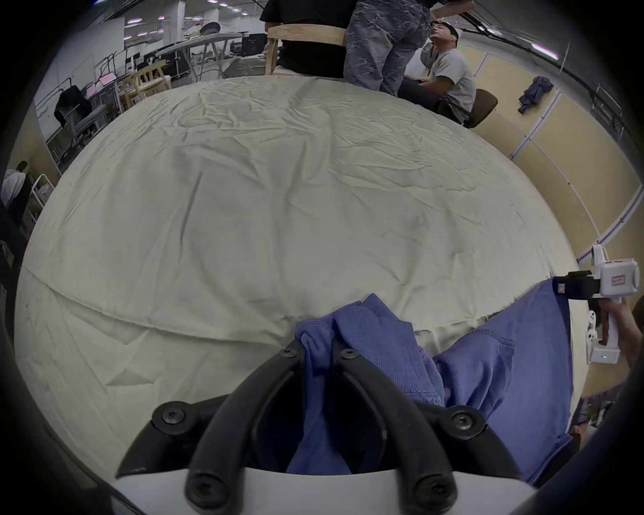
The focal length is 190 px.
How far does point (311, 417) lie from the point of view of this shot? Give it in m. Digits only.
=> 0.078
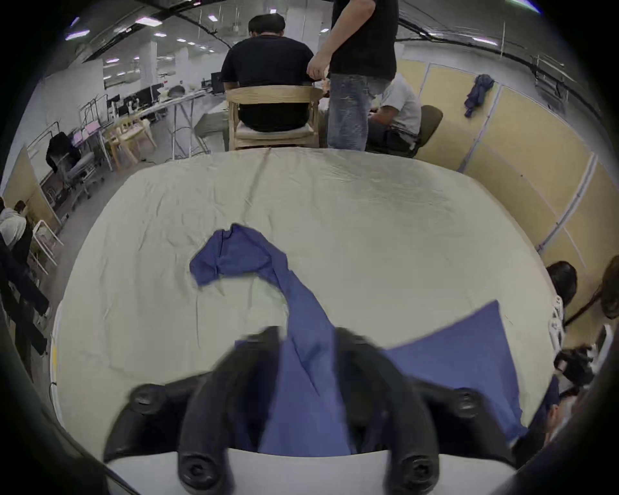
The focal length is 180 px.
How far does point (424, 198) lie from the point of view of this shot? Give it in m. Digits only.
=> 0.519
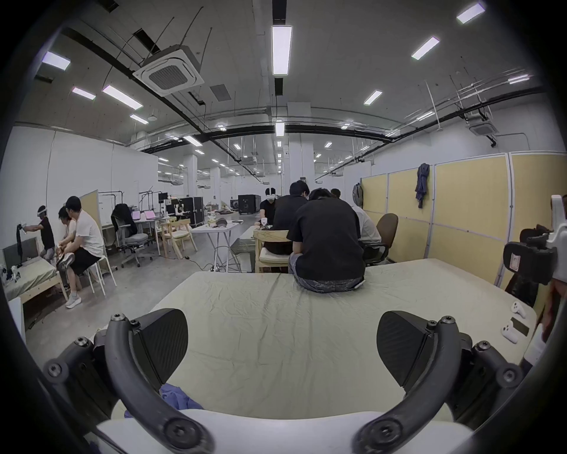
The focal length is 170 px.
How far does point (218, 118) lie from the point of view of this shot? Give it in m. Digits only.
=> 5.388
